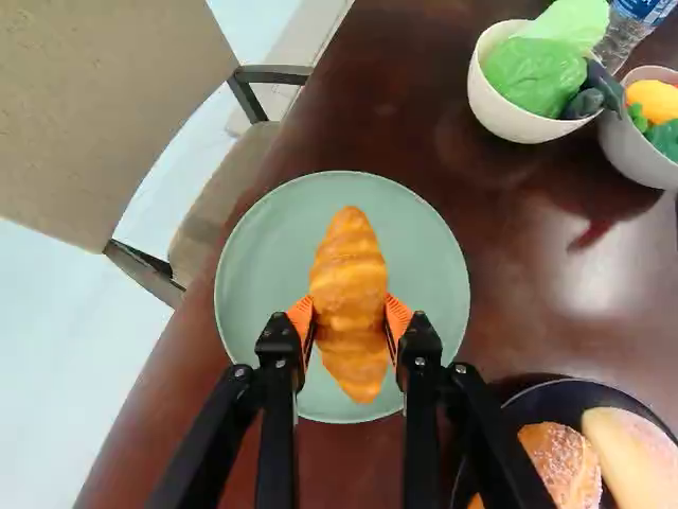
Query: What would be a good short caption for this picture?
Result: Robot gripper holding a croissant over a plate
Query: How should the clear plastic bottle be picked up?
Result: Grip it gently around its sides so the thin plastic doesn't crumple.
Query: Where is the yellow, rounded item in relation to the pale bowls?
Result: In the bowl at the right edge
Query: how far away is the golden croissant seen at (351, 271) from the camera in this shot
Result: The camera is 17.0 centimetres from the golden croissant seen at (351, 271).
